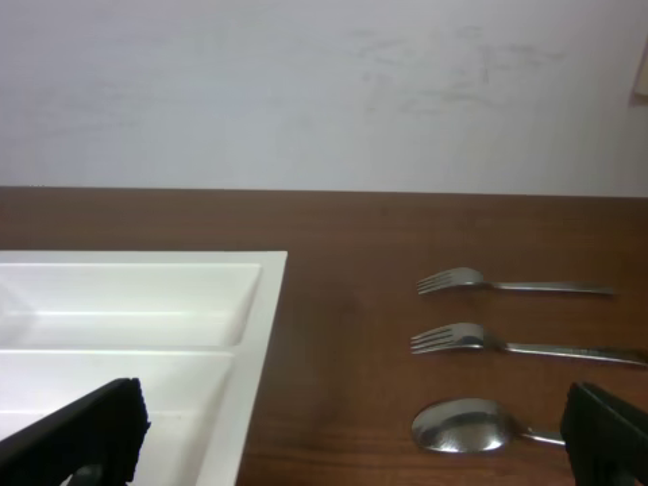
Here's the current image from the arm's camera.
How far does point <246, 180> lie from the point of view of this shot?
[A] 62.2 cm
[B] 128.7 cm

A

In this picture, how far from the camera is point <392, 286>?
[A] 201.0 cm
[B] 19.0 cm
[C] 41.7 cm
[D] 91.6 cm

C

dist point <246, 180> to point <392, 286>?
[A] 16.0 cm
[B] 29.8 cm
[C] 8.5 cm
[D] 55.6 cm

B

